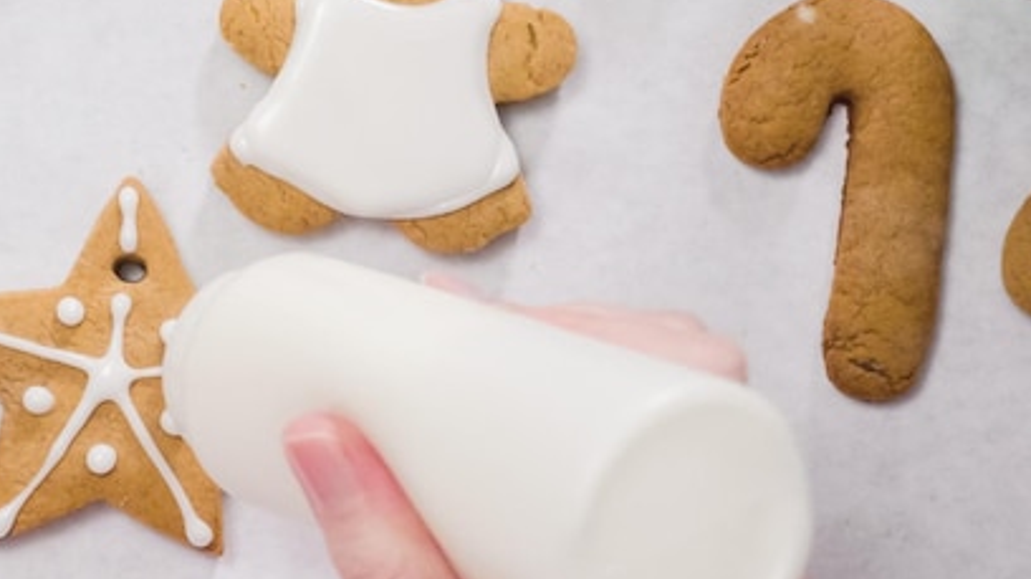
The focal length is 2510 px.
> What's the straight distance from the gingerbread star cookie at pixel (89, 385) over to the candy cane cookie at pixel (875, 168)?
~175 mm
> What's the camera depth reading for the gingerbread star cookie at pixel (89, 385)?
~548 mm
